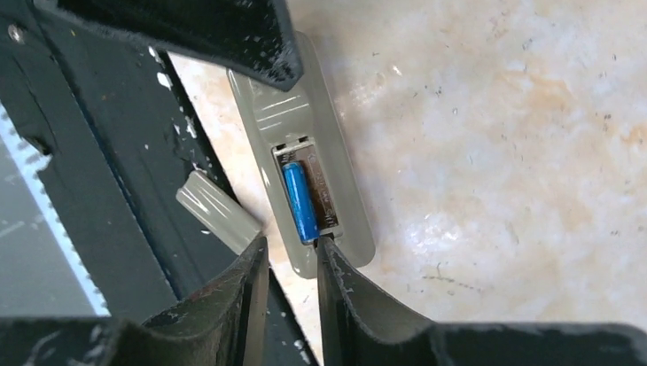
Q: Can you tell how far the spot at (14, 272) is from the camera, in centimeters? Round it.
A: The camera is 26 cm from the spot at (14, 272).
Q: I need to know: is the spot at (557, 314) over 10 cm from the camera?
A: Yep.
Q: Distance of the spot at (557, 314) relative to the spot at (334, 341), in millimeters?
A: 184 mm
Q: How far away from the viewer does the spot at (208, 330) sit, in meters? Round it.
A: Estimated at 0.06 m.
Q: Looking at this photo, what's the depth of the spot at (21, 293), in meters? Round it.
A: Its depth is about 0.26 m.
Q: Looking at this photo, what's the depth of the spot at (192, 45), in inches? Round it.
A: About 5 in from the camera.
